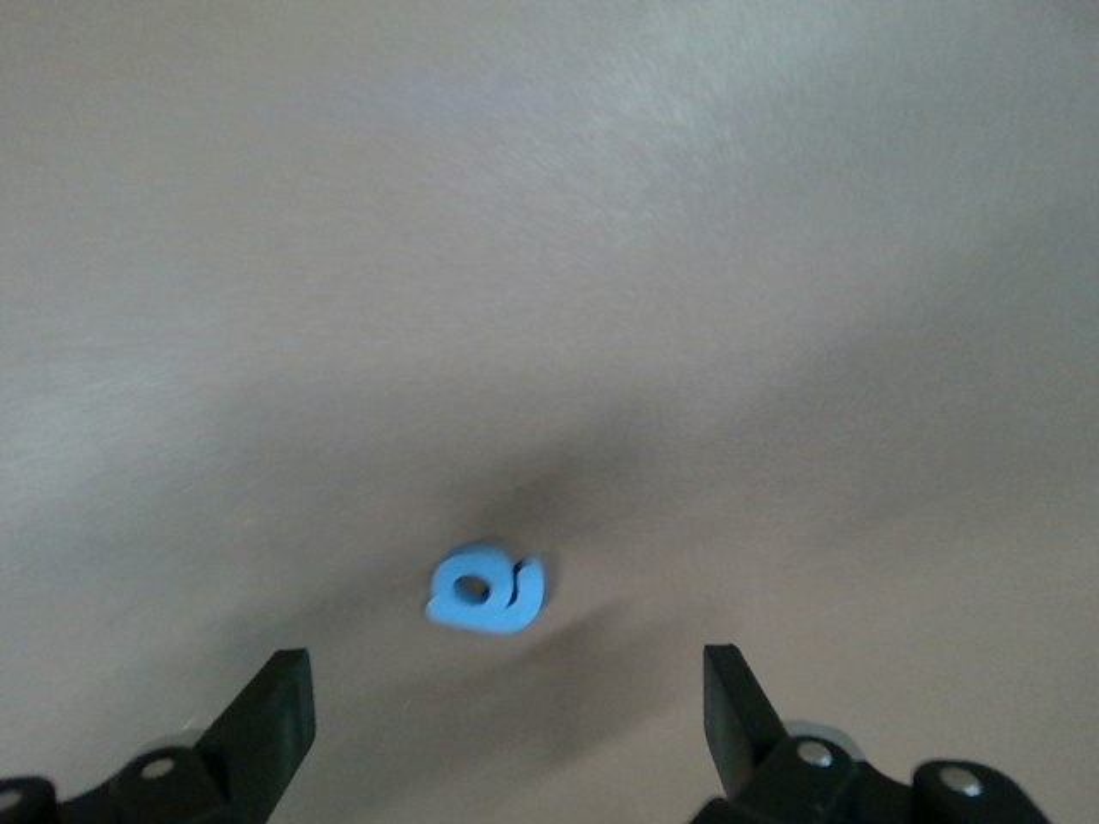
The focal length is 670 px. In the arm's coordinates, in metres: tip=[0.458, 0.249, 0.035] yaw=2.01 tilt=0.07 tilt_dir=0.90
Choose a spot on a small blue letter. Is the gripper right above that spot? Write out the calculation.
Small blue letter: pixel (486, 591)
Where the gripper would land: (512, 591)
Error right in the picture ≈ -0.008 m
Error up in the picture ≈ -0.002 m
Picture right, in the arm's axes = (cos(yaw), sin(yaw)) = (cos(2.01), sin(2.01)) = (-0.425, 0.905)
Picture up, in the arm's axes = (-sin(yaw), cos(yaw)) = (-0.905, -0.425)
Move = error right × picture right + error up × picture up = -0.008 × (-0.425, 0.905) + (-0.002) × (-0.905, -0.425) = (0.005, -0.006) m
Target = tip + move = (0.458, 0.249) + (0.005, -0.006) = (0.463, 0.243) m
Distance to move = √(0.005² + (-0.006)²) = 0.008 m
Lined up (within 0.02 m)? 0.008 < 0.02, so yes
